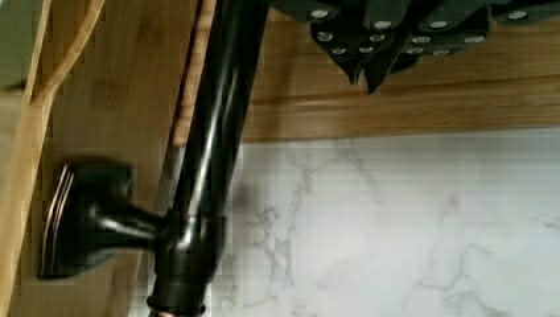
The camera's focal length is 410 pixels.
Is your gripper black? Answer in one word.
Yes
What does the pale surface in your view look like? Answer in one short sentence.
It is white with grey, marble-like veins.
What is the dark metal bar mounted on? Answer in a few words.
A wooden panel
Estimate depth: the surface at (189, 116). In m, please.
In this image, the depth of the surface at (189, 116) is roughly 0.249 m.
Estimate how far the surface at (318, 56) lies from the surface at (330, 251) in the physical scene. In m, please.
The direct distance between the surface at (330, 251) and the surface at (318, 56) works out to 0.116 m.
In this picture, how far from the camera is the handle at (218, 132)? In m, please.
The camera sees the handle at (218, 132) at a depth of 0.167 m.
